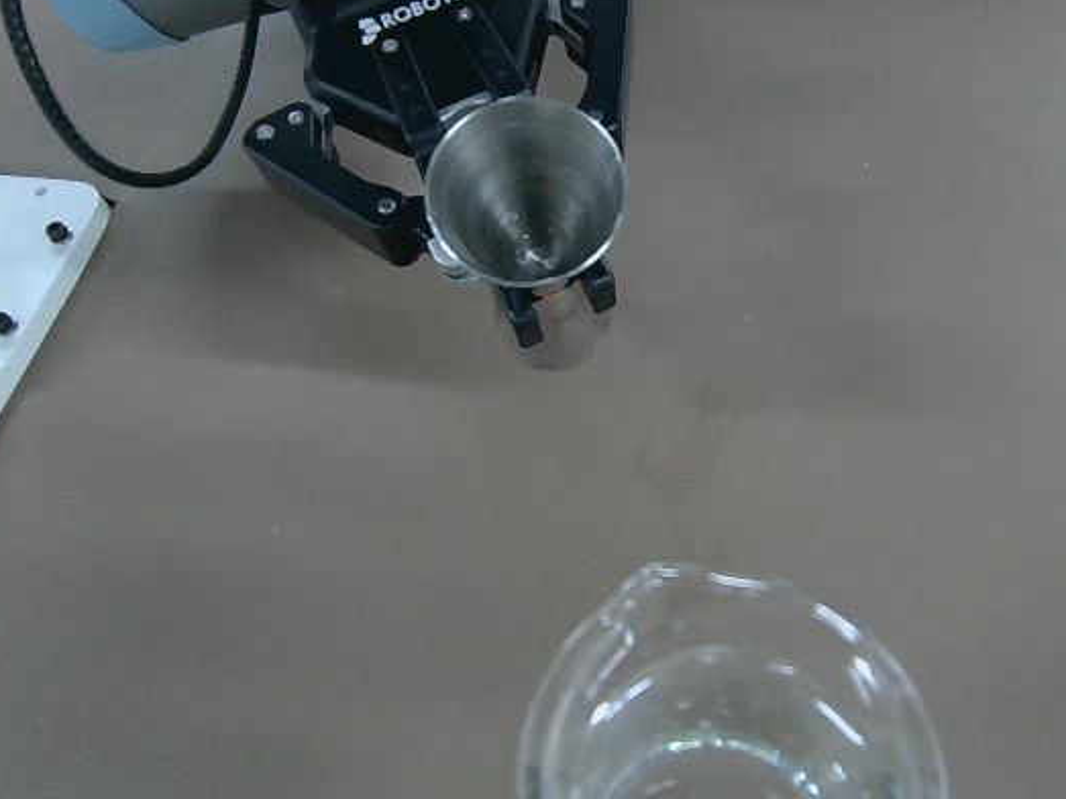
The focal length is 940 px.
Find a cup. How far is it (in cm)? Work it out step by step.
Location: (708, 685)
Edges: (543, 681), (910, 681)
Apparent size = 910 - 543 = 367 px
Physical size ≈ 14.8 cm
Depth = focal length · physical size / apparent size = 940 · 14.8 / 367 = 37.9 cm
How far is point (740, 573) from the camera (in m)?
0.407
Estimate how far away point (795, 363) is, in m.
0.461
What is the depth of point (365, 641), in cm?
40.2
